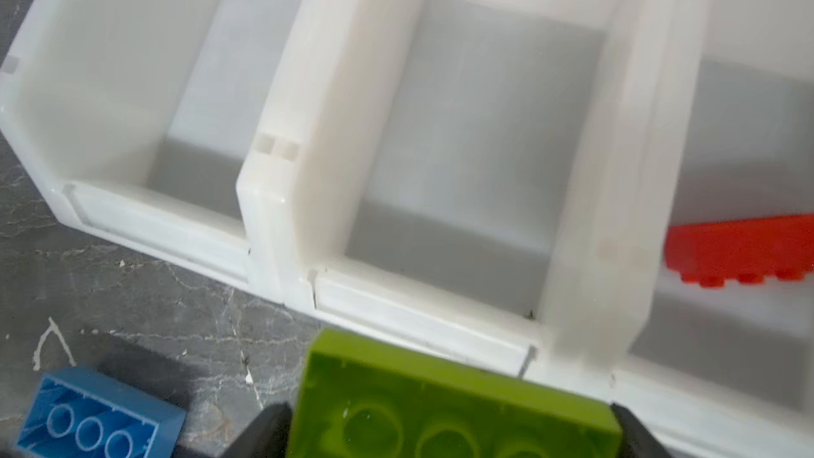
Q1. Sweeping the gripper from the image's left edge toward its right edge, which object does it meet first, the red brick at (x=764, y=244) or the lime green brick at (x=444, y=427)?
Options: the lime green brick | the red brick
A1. the lime green brick

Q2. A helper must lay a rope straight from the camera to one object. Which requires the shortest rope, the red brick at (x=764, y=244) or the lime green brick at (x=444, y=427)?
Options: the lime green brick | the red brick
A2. the lime green brick

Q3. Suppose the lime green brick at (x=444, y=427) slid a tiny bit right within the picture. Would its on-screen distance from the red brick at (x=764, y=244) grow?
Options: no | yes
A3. no

